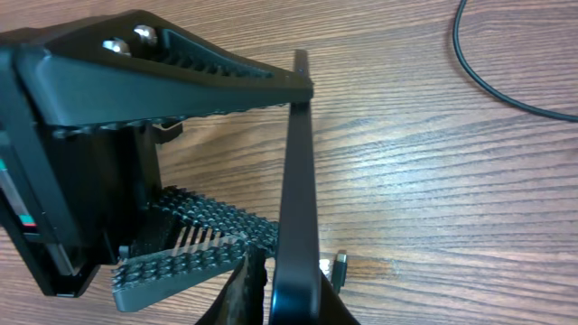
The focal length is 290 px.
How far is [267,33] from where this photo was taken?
0.332 meters

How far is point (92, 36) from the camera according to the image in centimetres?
7.7

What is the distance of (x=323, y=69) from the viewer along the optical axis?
306mm

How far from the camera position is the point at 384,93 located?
28.5cm

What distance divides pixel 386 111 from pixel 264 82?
21.2cm

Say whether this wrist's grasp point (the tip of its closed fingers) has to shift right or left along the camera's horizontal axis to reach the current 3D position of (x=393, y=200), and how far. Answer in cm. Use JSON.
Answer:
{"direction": "right", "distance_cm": 9.6}

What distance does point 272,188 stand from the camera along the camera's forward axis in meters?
0.294

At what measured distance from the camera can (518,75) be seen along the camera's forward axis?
0.259 meters

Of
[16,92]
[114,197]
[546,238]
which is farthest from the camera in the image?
[546,238]

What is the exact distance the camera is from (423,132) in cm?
26.9

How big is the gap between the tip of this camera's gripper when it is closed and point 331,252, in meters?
0.184

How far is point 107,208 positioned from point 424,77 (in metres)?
0.279

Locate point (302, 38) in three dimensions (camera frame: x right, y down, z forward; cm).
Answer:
(1.7, -13.4, 32.0)

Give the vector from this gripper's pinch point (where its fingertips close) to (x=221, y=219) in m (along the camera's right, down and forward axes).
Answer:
(-0.034, -0.004, 0.059)

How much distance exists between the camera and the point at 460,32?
0.918 ft

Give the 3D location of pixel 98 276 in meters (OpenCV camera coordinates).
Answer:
(-0.207, 0.128, 0.321)

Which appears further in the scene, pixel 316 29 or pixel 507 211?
pixel 316 29

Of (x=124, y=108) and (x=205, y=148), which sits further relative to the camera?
(x=205, y=148)

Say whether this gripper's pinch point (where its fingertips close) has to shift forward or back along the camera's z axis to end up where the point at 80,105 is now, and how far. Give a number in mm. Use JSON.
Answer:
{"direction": "back", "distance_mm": 19}

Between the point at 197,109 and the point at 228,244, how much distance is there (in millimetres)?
77

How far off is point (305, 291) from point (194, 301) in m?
0.273

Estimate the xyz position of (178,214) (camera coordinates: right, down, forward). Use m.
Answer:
(-0.057, 0.028, 0.155)

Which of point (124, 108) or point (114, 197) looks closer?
point (124, 108)

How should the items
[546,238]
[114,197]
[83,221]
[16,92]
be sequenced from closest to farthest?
[16,92], [83,221], [114,197], [546,238]

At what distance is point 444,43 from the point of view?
281 mm

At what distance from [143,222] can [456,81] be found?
0.926 ft

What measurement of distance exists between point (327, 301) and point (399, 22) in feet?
1.013
